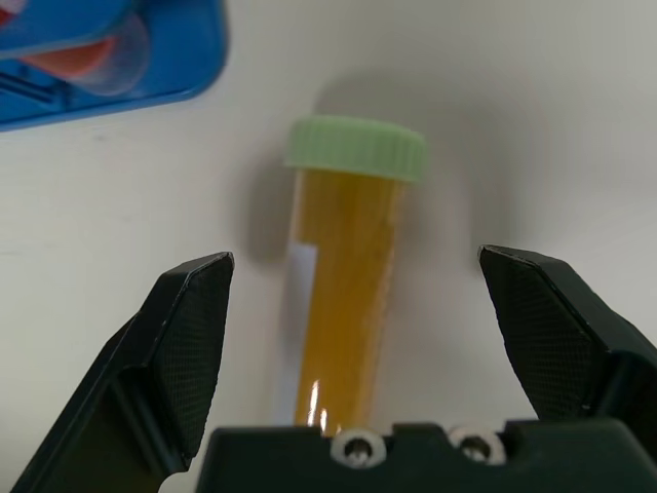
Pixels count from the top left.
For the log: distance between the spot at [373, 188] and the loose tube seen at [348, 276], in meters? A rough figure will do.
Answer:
Approx. 0.02 m
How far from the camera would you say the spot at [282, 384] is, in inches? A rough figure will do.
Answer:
Approx. 4 in
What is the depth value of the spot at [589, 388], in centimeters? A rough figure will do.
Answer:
Approx. 6 cm
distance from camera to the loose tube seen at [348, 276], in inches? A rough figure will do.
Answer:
Approx. 4 in
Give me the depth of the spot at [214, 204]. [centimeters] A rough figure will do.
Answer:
Approx. 13 cm
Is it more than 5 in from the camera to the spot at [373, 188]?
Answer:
Nope
